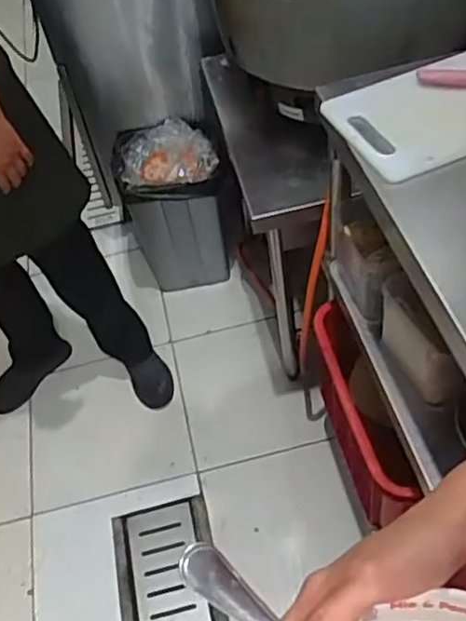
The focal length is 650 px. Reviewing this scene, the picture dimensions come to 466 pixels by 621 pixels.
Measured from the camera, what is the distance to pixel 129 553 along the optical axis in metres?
1.451

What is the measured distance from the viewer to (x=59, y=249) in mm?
1428

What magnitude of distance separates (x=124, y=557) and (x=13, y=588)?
255mm

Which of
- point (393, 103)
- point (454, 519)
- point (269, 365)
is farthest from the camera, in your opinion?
point (269, 365)

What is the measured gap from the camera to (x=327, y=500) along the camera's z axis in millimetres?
1504

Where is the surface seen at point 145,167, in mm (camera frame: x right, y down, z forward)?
(-228, -373, 1679)

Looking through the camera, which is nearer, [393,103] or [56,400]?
[393,103]

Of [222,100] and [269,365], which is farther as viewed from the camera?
[269,365]

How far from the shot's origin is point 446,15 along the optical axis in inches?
44.91

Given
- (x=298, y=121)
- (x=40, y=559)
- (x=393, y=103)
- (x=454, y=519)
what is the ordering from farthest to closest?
(x=40, y=559) → (x=298, y=121) → (x=393, y=103) → (x=454, y=519)

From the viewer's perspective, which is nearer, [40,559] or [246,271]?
[40,559]

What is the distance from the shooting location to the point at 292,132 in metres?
1.328

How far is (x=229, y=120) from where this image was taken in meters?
1.499

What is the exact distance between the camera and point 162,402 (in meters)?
1.676

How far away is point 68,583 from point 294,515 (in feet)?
1.734

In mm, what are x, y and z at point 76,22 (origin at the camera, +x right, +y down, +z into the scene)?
(-434, -799, 1789)

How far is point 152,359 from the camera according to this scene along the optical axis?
172.0cm

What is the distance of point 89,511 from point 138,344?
0.441 m

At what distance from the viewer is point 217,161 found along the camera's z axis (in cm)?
167.9

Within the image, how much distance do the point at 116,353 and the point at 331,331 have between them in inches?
26.19

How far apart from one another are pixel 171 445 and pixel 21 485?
1.261 feet

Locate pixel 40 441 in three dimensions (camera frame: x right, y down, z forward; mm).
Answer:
(-493, 336, 1642)

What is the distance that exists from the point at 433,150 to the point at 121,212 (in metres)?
1.437
